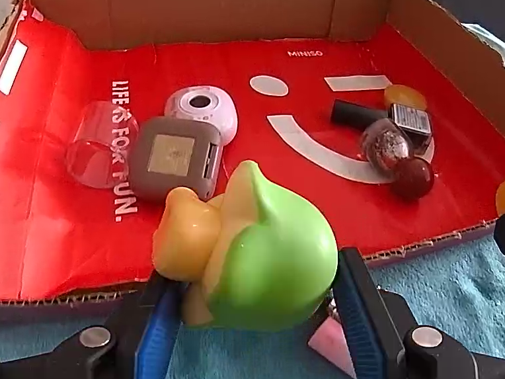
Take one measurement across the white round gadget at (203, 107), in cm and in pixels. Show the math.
True size ~ 4.7 cm
Edges: (175, 92), (237, 125)
Apparent size = sqrt((237 - 175)**2 + (125 - 92)**2) = 70 px
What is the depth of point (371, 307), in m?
0.09
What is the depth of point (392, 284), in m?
0.21
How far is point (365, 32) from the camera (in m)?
0.41
